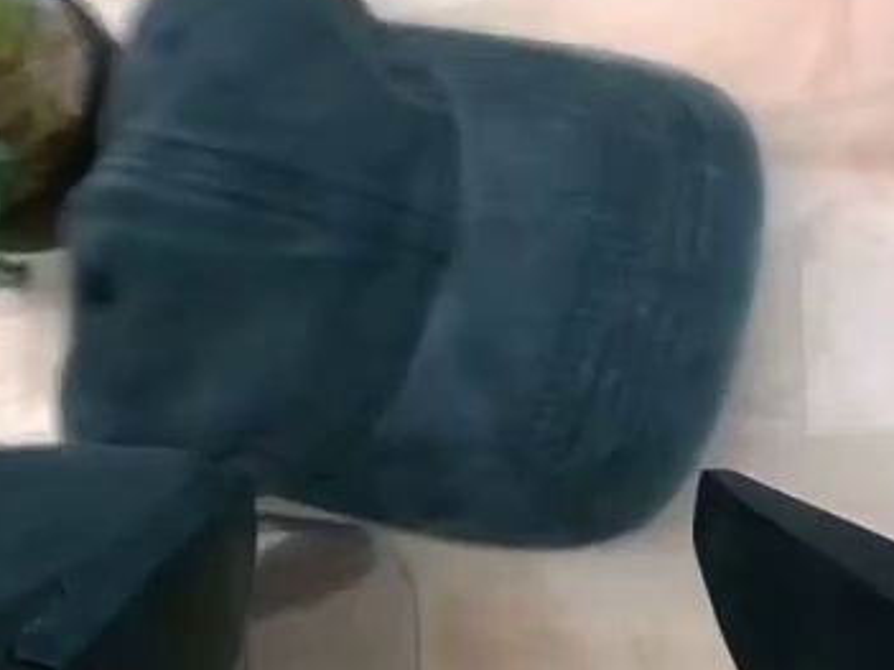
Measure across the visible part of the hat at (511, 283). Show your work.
Actual size ≈ 16.5 cm
Endpoints: (105, 147), (733, 357)
Apparent size = √((733 - 105)² + (357 - 147)²) = 662 px
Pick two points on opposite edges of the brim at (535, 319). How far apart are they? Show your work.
Actual size ≈ 13.7 cm
Endpoints: (484, 542), (597, 55)
Apparent size = √((597 - 484)² + (542 - 55)²) = 500 px
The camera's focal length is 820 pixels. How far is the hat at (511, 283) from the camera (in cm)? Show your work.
Distance from the camera = focal length · actual size / apparent size = 820 · 16.5 / 662 = 20.4 cm
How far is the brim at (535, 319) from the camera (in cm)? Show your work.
Distance from the camera = focal length · actual size / apparent size = 820 · 13.7 / 500 = 22.5 cm
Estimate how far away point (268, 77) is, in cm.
20.9
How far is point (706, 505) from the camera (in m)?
0.10
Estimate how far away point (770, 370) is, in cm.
22.2
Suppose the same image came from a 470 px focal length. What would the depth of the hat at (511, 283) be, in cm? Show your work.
Distance from the camera = focal length · actual size / apparent size = 470 · 16.5 / 662 = 11.7 cm
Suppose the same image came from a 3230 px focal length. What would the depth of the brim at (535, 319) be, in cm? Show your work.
Distance from the camera = focal length · actual size / apparent size = 3230 · 13.7 / 500 = 88.5 cm
